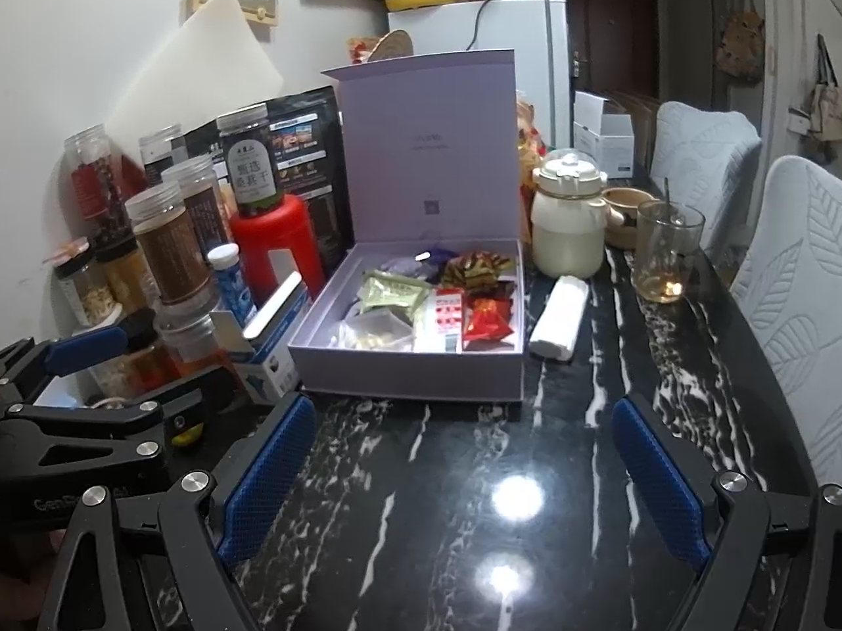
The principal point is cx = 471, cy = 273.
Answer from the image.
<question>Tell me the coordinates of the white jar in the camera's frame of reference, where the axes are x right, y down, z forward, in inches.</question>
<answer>(5.0, -3.3, 18.4)</answer>
